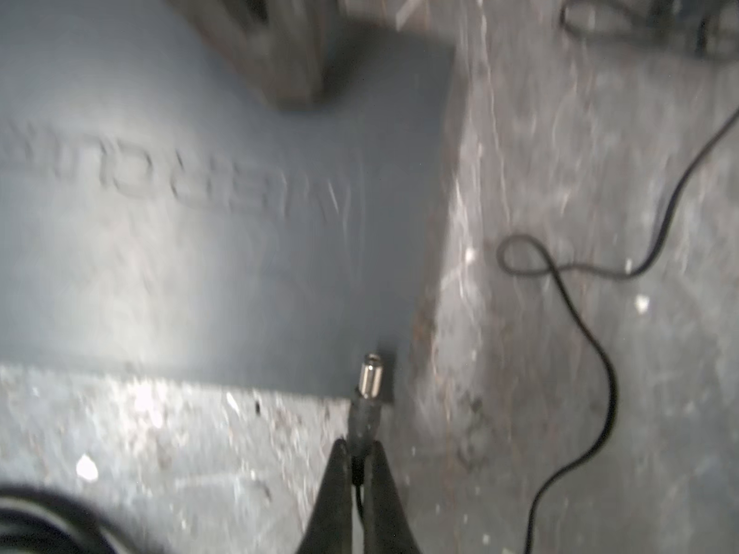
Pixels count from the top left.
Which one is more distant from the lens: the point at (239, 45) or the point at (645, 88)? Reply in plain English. My answer is the point at (645, 88).
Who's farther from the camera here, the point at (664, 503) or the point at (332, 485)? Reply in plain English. The point at (664, 503) is farther.
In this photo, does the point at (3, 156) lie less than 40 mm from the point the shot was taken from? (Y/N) N
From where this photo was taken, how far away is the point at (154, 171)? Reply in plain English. About 86 mm from the camera.
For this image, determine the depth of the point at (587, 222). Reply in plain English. About 127 mm from the camera.
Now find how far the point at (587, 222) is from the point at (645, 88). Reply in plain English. About 56 mm apart.
